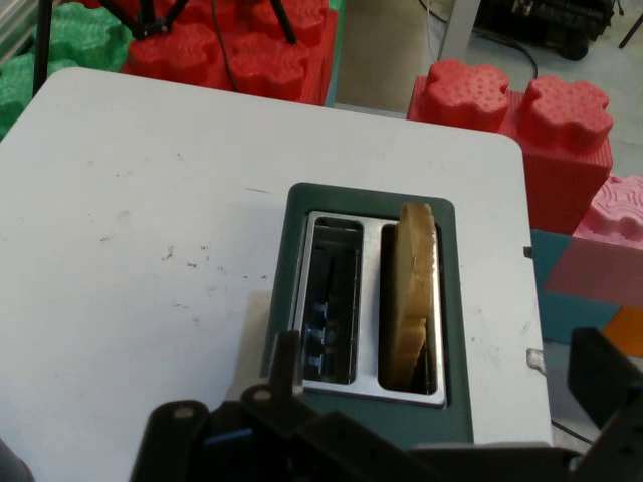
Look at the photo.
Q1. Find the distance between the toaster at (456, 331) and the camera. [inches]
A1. 15 inches

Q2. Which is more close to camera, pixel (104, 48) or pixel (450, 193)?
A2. pixel (450, 193)

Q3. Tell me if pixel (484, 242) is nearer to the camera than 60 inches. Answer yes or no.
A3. yes

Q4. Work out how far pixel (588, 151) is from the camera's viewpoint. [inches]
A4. 35 inches

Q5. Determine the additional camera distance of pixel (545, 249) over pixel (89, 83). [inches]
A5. 10 inches

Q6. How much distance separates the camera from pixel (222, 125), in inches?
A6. 29 inches

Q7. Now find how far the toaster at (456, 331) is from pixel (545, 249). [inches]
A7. 28 inches

